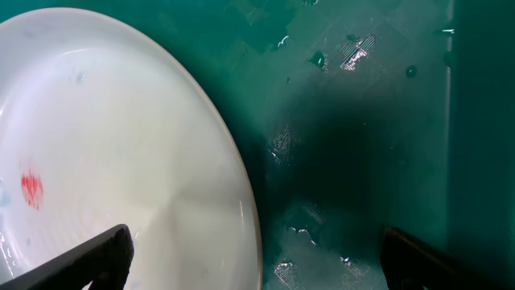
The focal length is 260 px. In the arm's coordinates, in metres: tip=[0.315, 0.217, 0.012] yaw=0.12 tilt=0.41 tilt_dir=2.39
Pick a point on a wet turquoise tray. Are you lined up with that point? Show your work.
Wet turquoise tray: at (335, 115)
Going straight down, the gripper lands at: (264, 224)
Gap right in the image ≈ 0.026 m
Gap up in the image ≈ 0.045 m
Image right, in the arm's axes = (cos(yaw), sin(yaw)) = (cos(0.12), sin(0.12)) = (0.993, 0.120)
Image up, in the arm's axes = (-sin(yaw), cos(yaw)) = (-0.120, 0.993)
Move = gap right × image right + gap up × image up = 0.026 × (0.993, 0.120) + 0.045 × (-0.120, 0.993) = (0.020, 0.048) m
Goal = tip + move = (0.315, 0.217) + (0.020, 0.048) = (0.335, 0.265) m
Length of the move = √(0.020² + 0.048²) = 0.052 m
Lined up (within 0.02 m)? 0.052 ≥ 0.02, so no
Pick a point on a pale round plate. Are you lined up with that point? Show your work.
Pale round plate: at (121, 156)
Going straight down, the gripper lands at: (264, 224)
Gap right in the image ≈ -0.066 m
Gap up in the image ≈ 0.026 m
Image right, in the arm's axes = (cos(yaw), sin(yaw)) = (cos(0.12), sin(0.12)) = (0.993, 0.120)
Image up, in the arm's axes = (-sin(yaw), cos(yaw)) = (-0.120, 0.993)
Move = gap right × image right + gap up × image up = -0.066 × (0.993, 0.120) + 0.026 × (-0.120, 0.993) = (-0.069, 0.018) m
Goal = tip + move = (0.315, 0.217) + (-0.069, 0.018) = (0.246, 0.235) m
Length of the move = √((-0.069)² + 0.018²) = 0.071 m
Lined up (within 0.02 m)? 0.071 ≥ 0.02, so no
